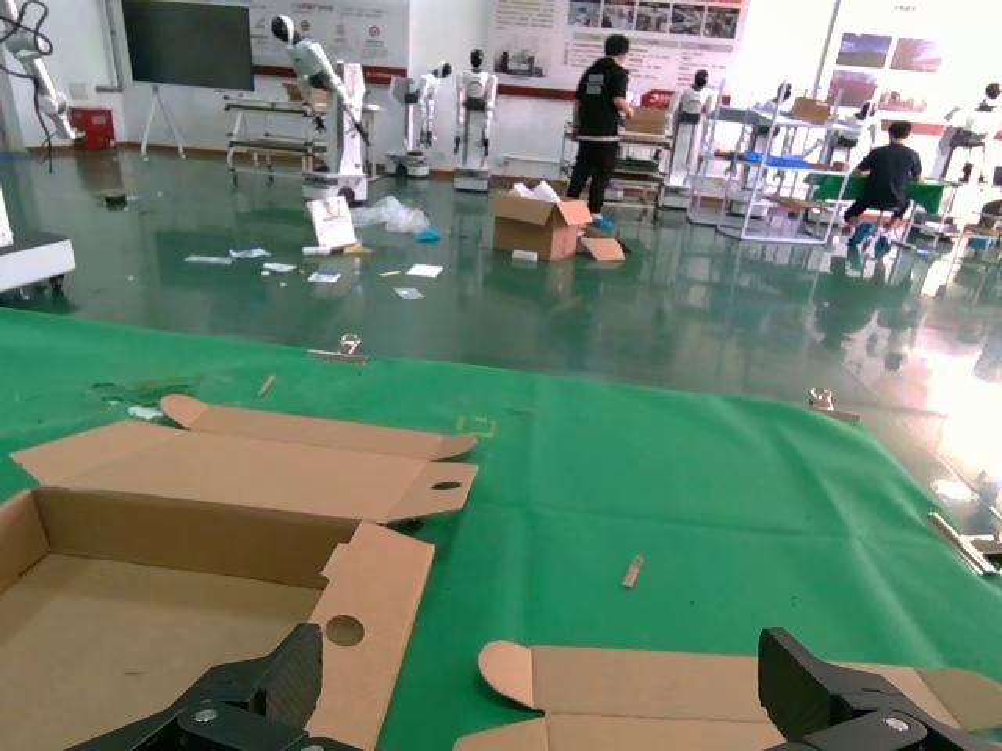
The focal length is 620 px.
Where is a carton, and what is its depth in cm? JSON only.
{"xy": [534, 226], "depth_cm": 419.6}
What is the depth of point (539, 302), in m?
3.595
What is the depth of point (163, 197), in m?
4.829
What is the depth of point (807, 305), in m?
4.024
